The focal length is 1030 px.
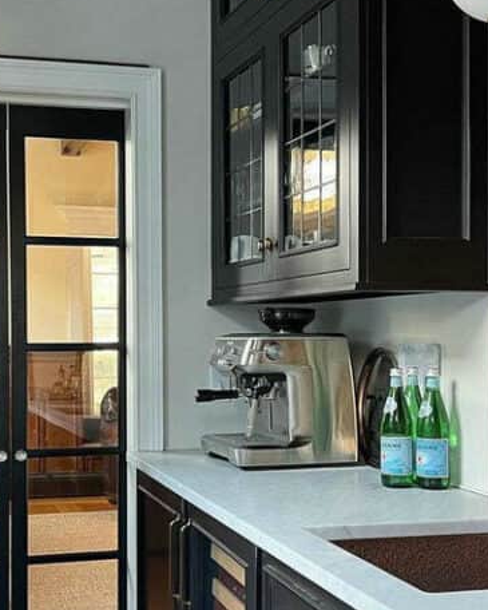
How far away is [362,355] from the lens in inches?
128

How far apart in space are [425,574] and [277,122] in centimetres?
142

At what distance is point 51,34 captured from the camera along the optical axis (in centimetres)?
342

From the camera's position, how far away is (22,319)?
3.42m

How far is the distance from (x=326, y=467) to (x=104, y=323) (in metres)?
1.00

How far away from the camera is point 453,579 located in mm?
2014

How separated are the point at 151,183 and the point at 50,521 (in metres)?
1.19

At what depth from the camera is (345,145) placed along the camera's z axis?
2.48 metres

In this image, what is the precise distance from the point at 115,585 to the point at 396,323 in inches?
53.8

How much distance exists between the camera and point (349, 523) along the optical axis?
6.98 feet

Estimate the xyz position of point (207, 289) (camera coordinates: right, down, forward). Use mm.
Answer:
(-125, -51, 3546)

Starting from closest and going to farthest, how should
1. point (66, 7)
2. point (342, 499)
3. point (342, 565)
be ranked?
point (342, 565)
point (342, 499)
point (66, 7)

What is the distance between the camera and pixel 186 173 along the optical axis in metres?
3.53

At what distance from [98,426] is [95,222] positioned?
70cm

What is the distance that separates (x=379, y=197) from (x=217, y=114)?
1.24m

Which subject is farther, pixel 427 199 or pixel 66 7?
pixel 66 7

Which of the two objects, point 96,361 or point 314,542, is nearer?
point 314,542

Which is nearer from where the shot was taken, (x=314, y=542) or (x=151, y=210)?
(x=314, y=542)

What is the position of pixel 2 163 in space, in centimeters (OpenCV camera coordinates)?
(-80, -47, 342)

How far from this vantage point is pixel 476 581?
2033 millimetres

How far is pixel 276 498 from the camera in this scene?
8.04 feet

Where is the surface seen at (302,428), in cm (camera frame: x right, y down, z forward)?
(17, 36, 299)

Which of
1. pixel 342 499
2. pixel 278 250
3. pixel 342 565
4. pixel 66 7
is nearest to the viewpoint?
pixel 342 565
